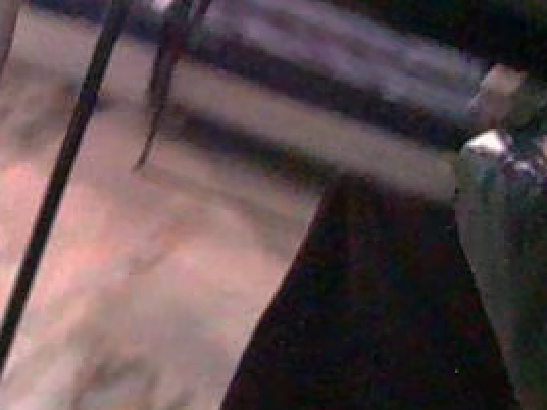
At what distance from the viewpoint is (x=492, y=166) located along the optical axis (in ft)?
0.327

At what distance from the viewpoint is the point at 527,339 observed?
3.73 inches

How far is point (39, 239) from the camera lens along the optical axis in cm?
73.2

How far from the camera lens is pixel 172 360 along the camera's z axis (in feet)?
3.369

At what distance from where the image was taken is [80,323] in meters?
1.016

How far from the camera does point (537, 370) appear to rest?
9.3 centimetres

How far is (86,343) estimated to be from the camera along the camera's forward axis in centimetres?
99.8

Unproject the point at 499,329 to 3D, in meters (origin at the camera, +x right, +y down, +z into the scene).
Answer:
(0.025, 0.014, 0.102)

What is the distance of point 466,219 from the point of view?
0.109 meters

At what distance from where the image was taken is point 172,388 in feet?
3.277
